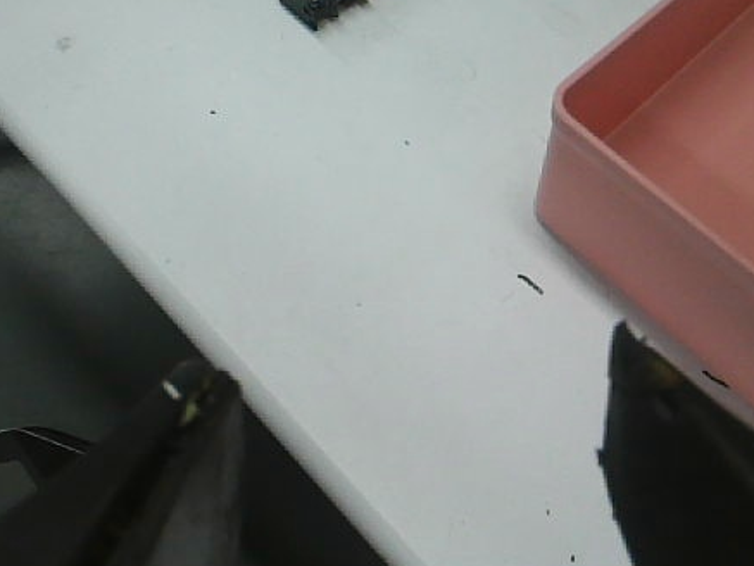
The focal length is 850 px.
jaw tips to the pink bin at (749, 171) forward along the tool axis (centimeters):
34.1
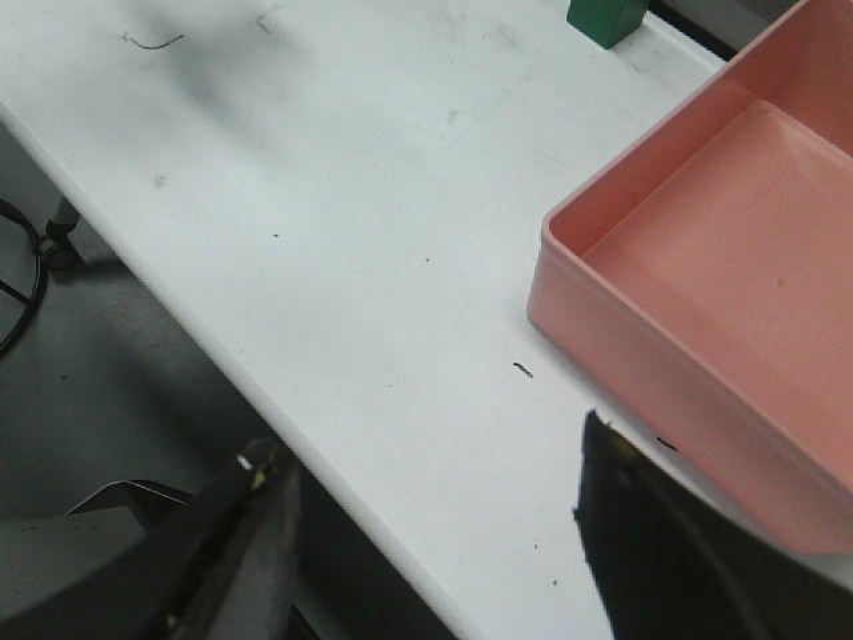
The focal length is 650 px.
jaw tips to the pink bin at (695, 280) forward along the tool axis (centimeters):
34.2
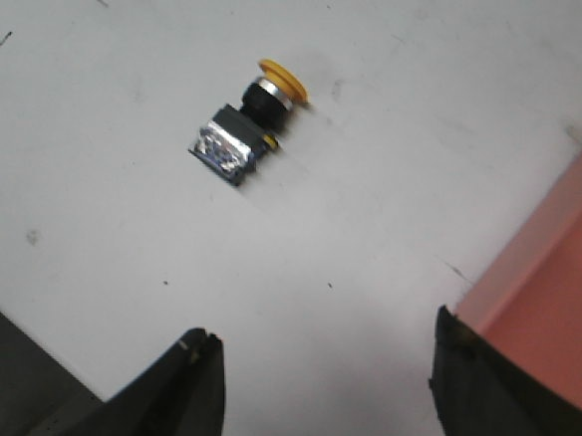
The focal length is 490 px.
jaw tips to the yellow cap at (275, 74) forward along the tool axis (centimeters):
21.8
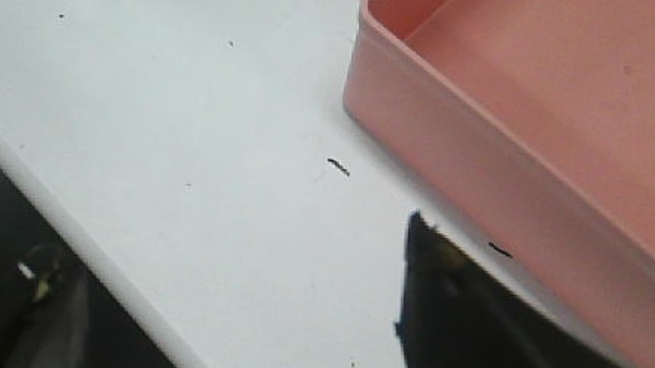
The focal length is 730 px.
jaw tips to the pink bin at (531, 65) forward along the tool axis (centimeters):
34.3
